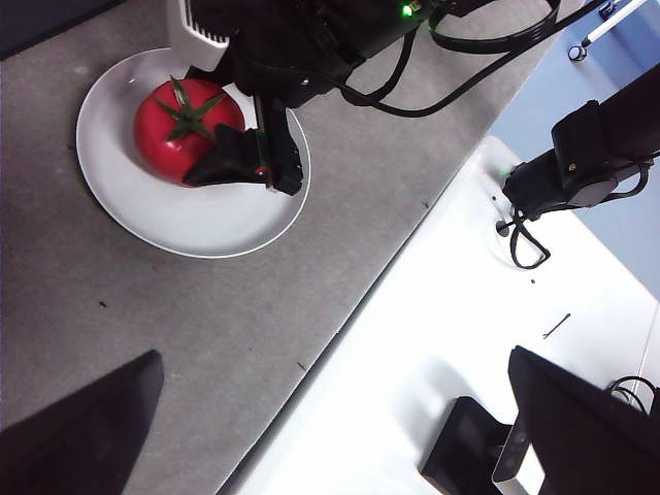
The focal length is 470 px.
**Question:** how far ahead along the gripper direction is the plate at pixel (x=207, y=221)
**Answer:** 264 millimetres.

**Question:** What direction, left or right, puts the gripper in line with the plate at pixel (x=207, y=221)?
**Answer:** Left.

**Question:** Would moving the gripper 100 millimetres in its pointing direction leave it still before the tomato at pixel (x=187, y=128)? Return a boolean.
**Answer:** True

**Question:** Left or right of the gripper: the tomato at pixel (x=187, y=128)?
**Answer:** Left.

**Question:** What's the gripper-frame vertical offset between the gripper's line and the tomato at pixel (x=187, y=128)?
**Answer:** Up by 33 millimetres.

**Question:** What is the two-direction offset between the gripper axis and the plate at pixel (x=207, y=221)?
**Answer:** Left by 108 millimetres and down by 43 millimetres.

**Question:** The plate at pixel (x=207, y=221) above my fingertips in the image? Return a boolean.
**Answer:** True.

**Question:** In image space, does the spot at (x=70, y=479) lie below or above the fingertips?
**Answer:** Below.

